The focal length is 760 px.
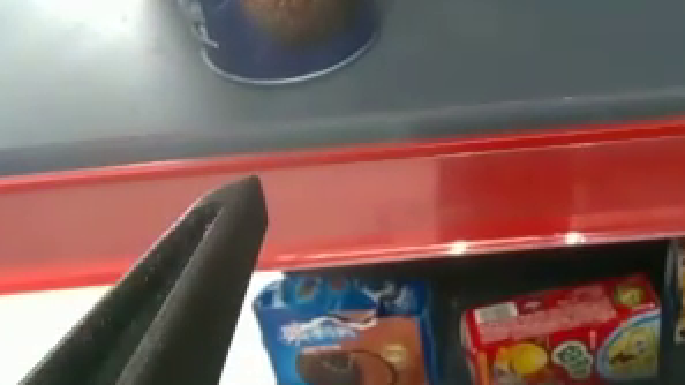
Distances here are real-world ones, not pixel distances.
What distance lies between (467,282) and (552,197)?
13.75 inches

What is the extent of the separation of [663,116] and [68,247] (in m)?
0.19

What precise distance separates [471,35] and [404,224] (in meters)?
0.07

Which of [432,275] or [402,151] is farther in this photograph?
[432,275]

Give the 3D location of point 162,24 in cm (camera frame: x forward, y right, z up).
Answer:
(30.3, -6.4, 6.2)

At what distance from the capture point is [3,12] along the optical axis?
1.073 feet

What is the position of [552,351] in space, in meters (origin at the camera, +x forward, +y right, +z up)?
(0.542, 0.157, -0.119)

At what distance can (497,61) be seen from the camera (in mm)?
253

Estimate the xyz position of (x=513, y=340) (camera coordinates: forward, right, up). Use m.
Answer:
(0.536, 0.125, -0.108)

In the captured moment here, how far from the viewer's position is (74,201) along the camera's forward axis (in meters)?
0.25

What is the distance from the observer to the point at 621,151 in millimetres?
227

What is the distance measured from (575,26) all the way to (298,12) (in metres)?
0.10

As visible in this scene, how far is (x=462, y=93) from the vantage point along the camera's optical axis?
244mm

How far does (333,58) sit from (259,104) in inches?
1.15

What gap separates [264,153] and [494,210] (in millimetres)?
75

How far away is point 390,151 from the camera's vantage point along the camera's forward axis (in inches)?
9.35

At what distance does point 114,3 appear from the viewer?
32.0 centimetres

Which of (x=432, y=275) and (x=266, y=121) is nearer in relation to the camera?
(x=266, y=121)

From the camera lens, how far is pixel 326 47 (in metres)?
0.26

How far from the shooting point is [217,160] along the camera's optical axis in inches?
9.73
